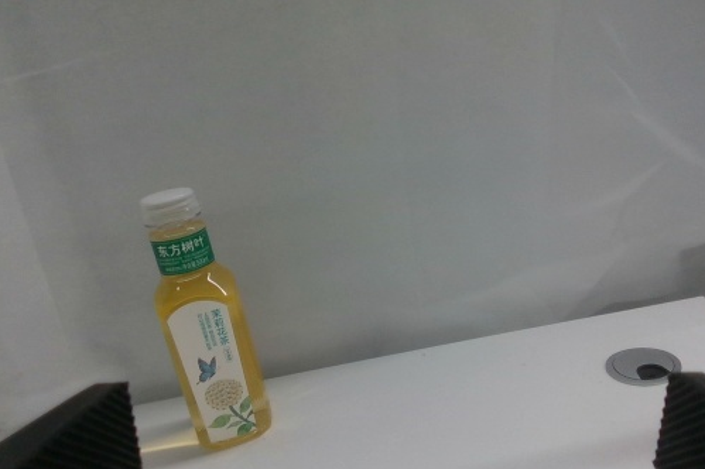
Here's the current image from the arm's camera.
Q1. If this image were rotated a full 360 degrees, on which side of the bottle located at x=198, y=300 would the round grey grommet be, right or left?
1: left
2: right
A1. 2

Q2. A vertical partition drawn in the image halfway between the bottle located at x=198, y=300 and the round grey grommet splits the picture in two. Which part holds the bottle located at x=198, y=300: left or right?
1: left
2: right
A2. 1

